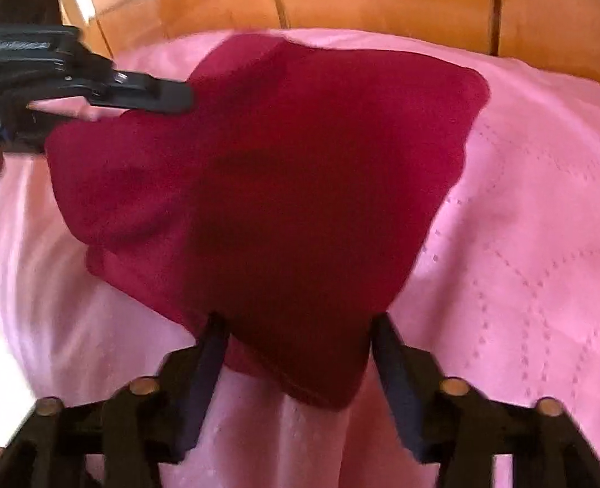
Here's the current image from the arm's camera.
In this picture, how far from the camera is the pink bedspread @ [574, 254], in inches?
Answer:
The camera is 6.2 in from the pink bedspread @ [574, 254].
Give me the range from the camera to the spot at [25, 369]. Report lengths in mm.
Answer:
Estimated at 164 mm.
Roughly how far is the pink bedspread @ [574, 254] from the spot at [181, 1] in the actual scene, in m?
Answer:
Best guess: 0.856 m.
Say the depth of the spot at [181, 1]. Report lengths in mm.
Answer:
Estimated at 616 mm.
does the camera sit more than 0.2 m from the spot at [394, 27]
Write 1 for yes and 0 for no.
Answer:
1
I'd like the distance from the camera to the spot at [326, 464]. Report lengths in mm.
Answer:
The depth is 116 mm.
